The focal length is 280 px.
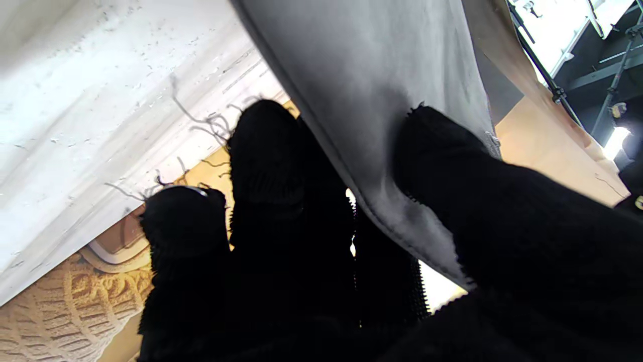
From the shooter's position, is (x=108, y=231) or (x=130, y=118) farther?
(x=108, y=231)

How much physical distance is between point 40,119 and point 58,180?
0.092m

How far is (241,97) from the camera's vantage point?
0.364 metres

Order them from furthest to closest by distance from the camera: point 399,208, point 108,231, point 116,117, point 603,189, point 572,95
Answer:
point 572,95 > point 603,189 > point 108,231 > point 116,117 > point 399,208

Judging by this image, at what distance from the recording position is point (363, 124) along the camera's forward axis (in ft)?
0.287

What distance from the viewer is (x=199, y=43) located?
197 mm

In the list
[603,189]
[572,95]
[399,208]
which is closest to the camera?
[399,208]

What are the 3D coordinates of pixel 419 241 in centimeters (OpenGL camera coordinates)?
(3.8, -2.3, -10.6)

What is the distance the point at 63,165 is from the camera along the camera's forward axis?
0.670 feet

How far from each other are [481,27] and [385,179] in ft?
3.500

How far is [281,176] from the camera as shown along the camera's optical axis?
77mm

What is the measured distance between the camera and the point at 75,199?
27.2 cm

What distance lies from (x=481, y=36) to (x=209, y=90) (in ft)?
3.127

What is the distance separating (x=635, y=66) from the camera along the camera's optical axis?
3860 millimetres

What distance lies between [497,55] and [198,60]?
99.7 cm

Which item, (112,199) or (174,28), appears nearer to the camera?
(174,28)

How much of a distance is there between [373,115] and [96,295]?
1.769ft

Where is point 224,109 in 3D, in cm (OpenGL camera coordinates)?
(-12.5, 9.4, -36.2)

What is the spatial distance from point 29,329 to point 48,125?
1.443 ft

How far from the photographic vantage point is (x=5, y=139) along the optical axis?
144 mm

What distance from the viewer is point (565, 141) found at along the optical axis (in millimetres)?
888

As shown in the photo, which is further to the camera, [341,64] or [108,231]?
[108,231]

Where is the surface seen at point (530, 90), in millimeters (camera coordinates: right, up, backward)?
(691, 298, -894)
